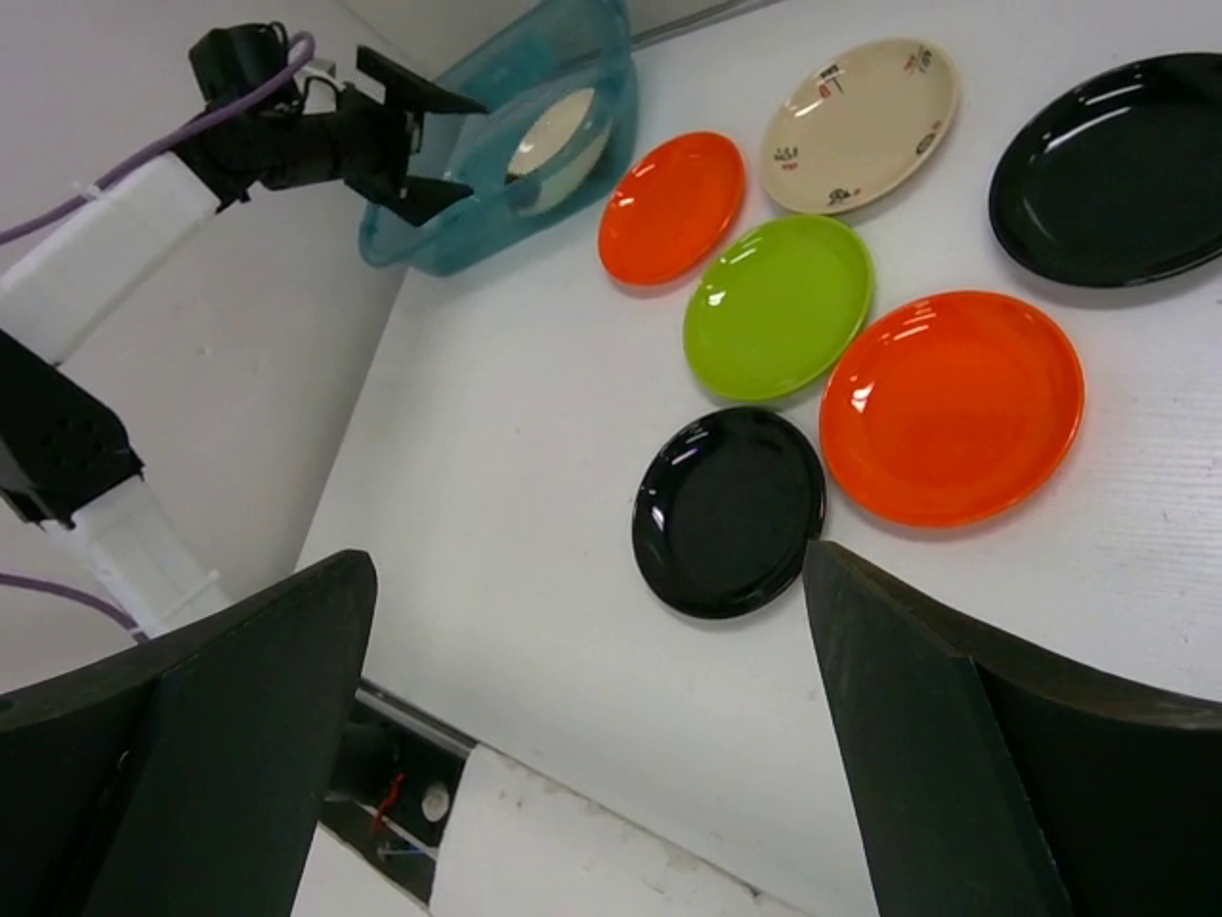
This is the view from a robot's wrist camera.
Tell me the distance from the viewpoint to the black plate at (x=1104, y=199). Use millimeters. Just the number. 435
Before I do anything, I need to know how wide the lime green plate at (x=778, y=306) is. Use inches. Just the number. 5.9
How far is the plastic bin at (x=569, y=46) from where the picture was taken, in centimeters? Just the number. 81.1
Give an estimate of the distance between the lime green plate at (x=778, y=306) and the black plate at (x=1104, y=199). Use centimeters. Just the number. 21.0
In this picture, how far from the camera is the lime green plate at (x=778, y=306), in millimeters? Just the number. 560
